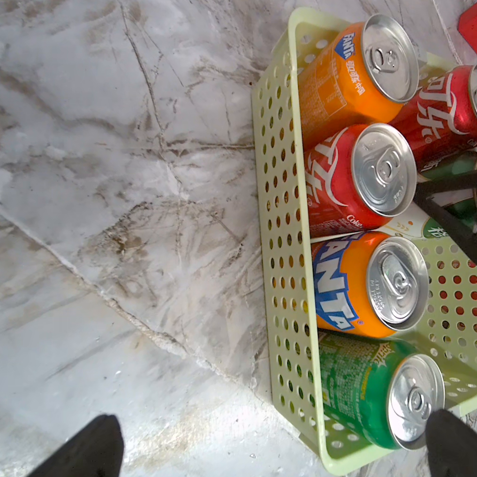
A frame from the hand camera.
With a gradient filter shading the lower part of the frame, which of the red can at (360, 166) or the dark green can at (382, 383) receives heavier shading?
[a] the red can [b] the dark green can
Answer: [b] the dark green can
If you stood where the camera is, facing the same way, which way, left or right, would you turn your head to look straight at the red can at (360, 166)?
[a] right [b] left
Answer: [a] right
